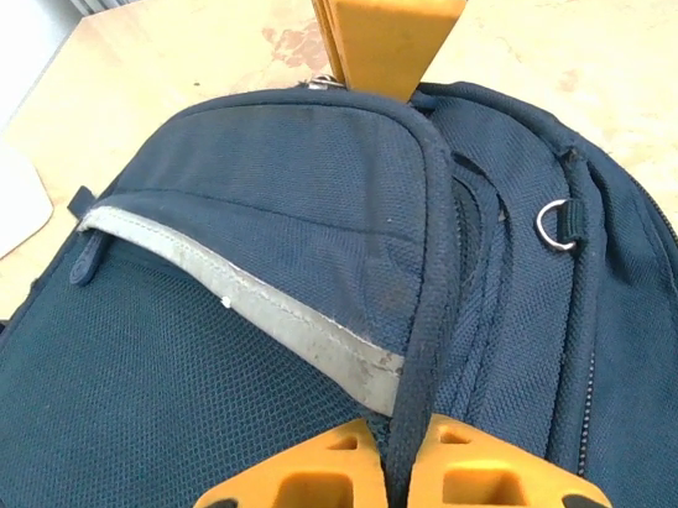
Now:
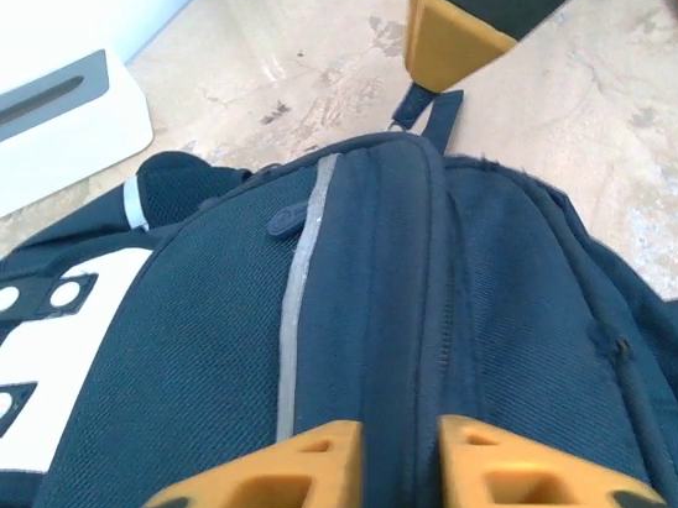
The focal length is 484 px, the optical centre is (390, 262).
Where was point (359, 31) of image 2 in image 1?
[255, 46]
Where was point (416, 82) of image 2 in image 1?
moved
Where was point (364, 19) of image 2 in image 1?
[257, 32]
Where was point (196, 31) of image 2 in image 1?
[75, 79]
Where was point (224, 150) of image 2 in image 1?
hidden
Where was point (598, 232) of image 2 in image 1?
hidden
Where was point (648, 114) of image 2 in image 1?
[574, 76]
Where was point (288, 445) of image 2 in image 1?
on the gripper
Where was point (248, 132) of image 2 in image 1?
hidden
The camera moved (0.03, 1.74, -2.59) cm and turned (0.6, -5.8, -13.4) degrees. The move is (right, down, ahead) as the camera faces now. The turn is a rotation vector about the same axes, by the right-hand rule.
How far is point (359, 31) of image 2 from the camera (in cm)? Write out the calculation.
Same point in image 1: (255, 46)
Lens distortion: small
Corrected for the turn = (255, 46) rotated by (-0.6, 5.8, 13.4) degrees = (358, 37)
Parallax in y = 37 - 31 = 6 px, too small to triangulate
Depth by eye ≈ 50.8 cm
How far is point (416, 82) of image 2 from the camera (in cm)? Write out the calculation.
Same point in image 1: it moved, so can't triangulate
Depth by eye ≈ 18.8 cm
